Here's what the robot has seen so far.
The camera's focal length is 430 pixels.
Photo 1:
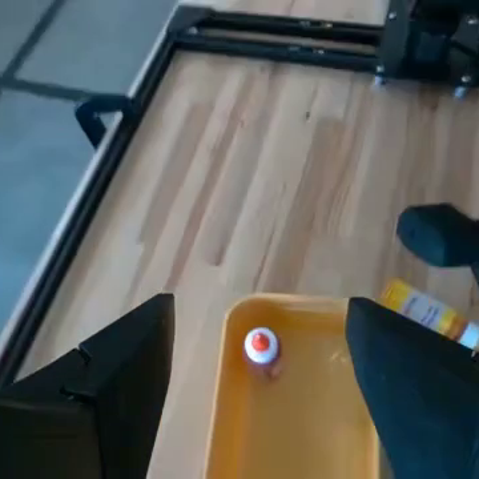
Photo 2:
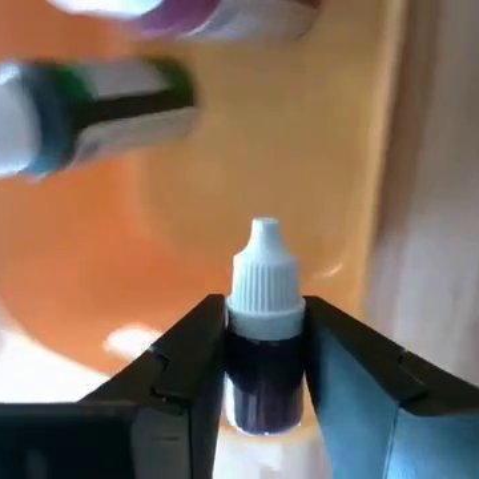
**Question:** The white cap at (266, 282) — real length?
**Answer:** Along its longest axis, the white cap at (266, 282) measures 26 mm.

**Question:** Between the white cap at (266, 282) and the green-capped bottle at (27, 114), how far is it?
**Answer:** The white cap at (266, 282) lies at a distance from the green-capped bottle at (27, 114) of about 80 mm.

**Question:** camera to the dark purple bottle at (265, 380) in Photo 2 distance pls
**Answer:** The distance from the camera to the dark purple bottle at (265, 380) in Photo 2 comes out to 93 mm.

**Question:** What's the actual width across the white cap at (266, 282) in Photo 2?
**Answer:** Side to side, the width of the white cap at (266, 282) in Photo 2 is about 14 mm.

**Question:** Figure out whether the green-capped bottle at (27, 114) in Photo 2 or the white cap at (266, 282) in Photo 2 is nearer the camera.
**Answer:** In the comparison between the white cap at (266, 282) in Photo 2 and the green-capped bottle at (27, 114) in Photo 2, the closer to the camera is the white cap.

